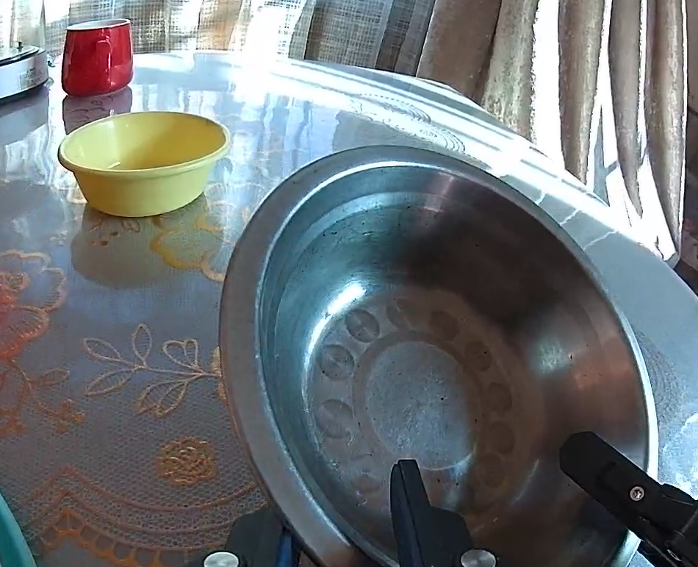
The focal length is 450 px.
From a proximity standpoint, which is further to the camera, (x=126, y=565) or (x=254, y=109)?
(x=254, y=109)

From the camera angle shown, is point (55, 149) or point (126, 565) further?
point (55, 149)

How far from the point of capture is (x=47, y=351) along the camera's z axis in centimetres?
16.7

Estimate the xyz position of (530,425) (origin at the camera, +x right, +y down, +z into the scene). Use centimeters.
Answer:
(7.5, 5.6, 16.9)

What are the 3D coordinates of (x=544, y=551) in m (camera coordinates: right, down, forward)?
(0.070, 0.091, 0.127)

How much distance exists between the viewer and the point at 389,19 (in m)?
0.926

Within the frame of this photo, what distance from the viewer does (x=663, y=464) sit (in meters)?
0.197

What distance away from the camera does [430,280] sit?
179mm

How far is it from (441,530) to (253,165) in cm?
31.2

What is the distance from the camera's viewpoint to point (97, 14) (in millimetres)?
711

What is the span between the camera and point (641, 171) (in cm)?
105.9

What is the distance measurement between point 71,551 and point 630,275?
458mm

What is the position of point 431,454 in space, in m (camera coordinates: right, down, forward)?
(0.031, 0.062, 0.154)

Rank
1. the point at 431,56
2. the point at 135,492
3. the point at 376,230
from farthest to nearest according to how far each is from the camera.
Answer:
the point at 431,56 > the point at 376,230 > the point at 135,492

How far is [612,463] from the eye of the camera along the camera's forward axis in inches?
4.92

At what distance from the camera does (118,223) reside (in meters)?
0.249

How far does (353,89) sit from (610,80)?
75.0 centimetres

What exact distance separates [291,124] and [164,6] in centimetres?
66.3

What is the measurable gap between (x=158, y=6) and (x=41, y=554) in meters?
1.024

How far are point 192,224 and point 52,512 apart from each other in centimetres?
18.5

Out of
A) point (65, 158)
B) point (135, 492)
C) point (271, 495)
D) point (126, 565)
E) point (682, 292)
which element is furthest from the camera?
point (682, 292)

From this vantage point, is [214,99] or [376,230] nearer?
[376,230]

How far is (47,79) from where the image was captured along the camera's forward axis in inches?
17.48
